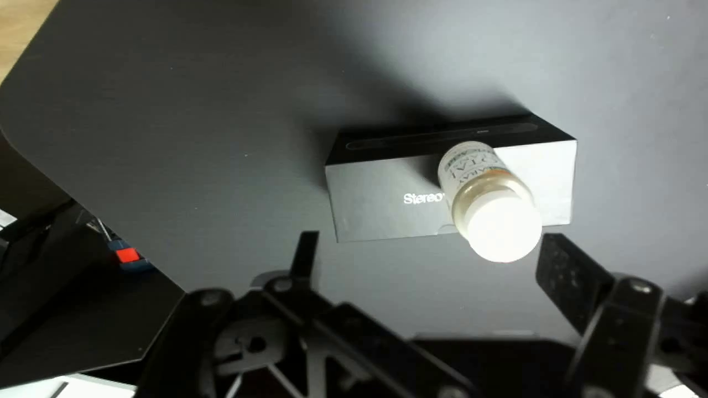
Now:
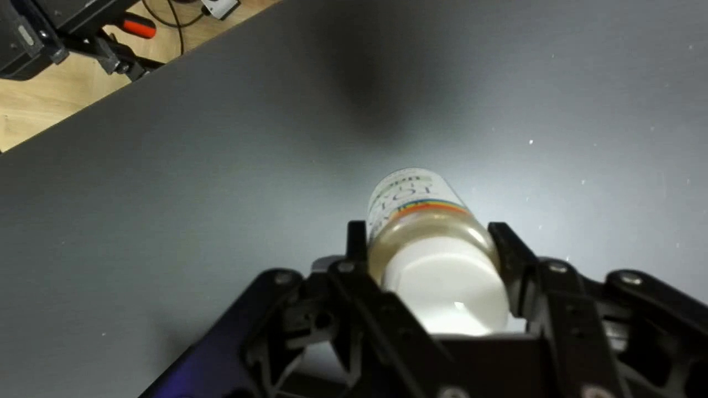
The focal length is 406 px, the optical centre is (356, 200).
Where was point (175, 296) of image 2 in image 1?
[308, 84]
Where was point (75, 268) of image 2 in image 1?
[195, 92]
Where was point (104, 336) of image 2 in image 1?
[249, 156]
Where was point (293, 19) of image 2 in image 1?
out of view
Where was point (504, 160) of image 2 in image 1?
out of view
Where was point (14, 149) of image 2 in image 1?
out of view
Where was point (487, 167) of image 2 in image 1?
out of view
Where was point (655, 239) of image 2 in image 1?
out of view
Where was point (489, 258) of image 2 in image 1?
moved
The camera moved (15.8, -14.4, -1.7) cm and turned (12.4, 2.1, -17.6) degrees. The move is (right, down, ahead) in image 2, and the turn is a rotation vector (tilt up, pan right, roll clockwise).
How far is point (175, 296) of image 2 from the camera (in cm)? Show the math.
Match in image 1: (308, 84)
Lens distortion: small
With the camera's turn undone = (308, 84) rotated by (-12.4, -2.1, 17.6) degrees = (318, 162)
Disparity in x = 318 - 175 = 143 px
Pixels from centre = 318 - 356 = -38 px
Depth = (focal length * move right - pixels from centre * move ahead) / disparity = (406 * 15.8 - (-38) * (-1.7)) / 143 = (6414.8 - 64.6) / 143 = 6350.2 / 143 = 44.4 cm
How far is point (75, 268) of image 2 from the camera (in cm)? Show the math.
Match in image 1: (195, 92)
Lens distortion: small
With the camera's turn undone = (195, 92) rotated by (-12.4, -2.1, 17.6) degrees = (211, 136)
Disparity in x = 211 - 75 = 136 px
Pixels from centre = 211 - 356 = -145 px
Depth = (focal length * move right - pixels from centre * move ahead) / disparity = (406 * 15.8 - (-145) * (-1.7)) / 136 = (6414.8 - 246.5) / 136 = 6168.3 / 136 = 45.4 cm
